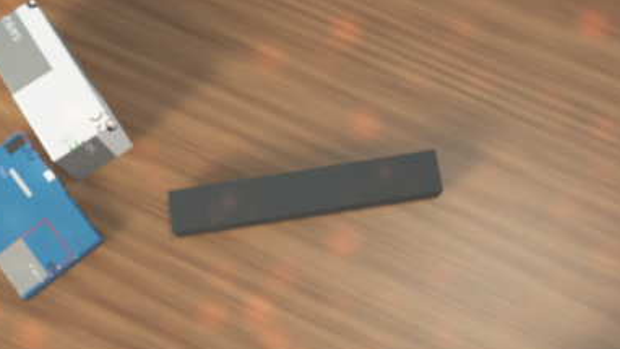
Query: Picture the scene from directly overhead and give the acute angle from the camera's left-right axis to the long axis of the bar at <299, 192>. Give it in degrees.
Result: 9 degrees.
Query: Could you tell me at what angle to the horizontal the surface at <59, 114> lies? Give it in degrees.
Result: 0 degrees.
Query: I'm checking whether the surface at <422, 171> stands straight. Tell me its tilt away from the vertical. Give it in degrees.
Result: 90 degrees.
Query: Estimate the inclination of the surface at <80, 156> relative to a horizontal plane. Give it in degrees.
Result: 90 degrees.
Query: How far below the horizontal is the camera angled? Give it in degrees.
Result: 76 degrees.
